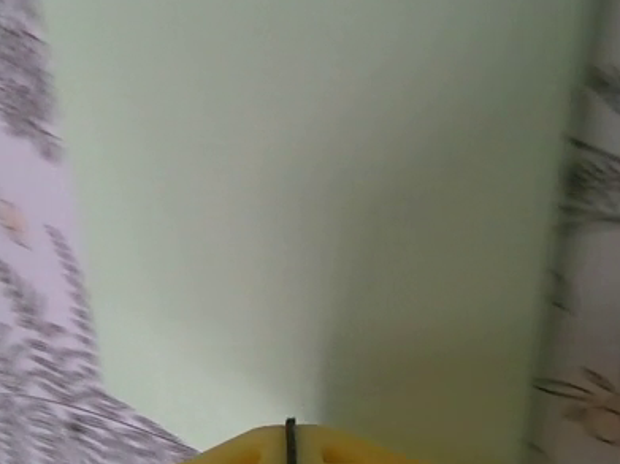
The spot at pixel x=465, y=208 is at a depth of 78 mm.
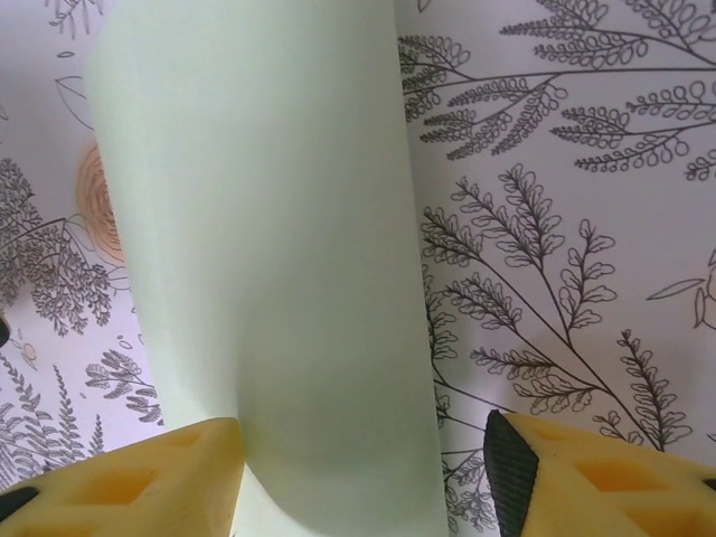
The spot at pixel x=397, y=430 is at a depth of 88 mm.
